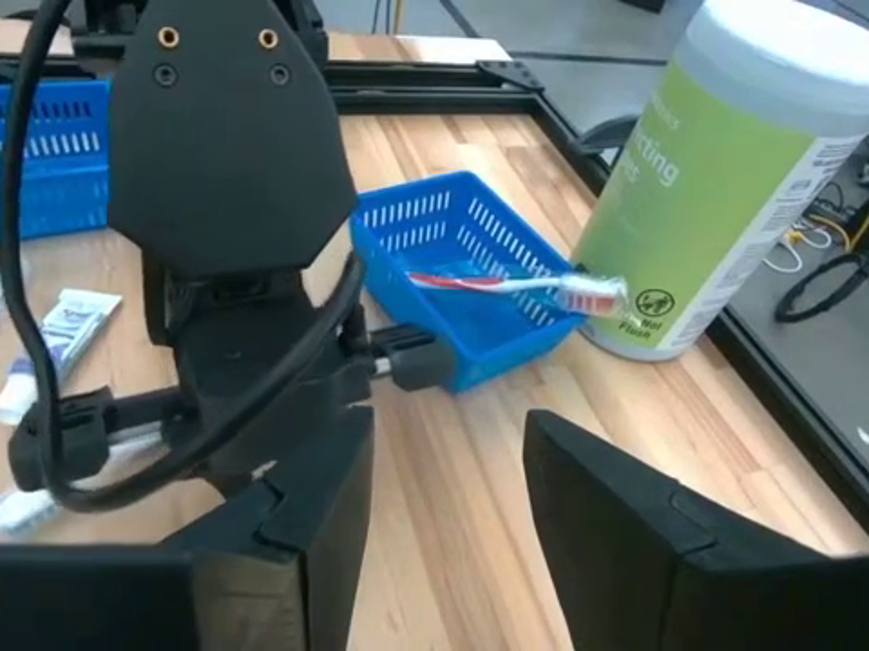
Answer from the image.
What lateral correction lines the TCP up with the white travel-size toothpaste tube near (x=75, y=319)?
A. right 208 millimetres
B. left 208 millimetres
B
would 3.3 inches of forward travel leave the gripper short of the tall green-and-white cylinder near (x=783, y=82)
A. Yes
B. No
A
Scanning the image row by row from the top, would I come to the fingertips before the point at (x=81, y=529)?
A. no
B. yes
B
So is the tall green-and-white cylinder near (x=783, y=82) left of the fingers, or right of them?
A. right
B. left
A
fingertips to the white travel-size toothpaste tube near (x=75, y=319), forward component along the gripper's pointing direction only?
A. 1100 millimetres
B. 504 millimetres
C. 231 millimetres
C
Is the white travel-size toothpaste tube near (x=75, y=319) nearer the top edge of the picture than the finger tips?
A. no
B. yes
B
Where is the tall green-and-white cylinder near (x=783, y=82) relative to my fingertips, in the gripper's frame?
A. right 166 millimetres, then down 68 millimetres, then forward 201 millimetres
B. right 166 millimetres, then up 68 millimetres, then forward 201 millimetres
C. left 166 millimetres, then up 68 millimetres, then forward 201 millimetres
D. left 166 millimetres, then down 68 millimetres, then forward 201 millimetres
B
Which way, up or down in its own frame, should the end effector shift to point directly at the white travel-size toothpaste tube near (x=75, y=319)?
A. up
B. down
B
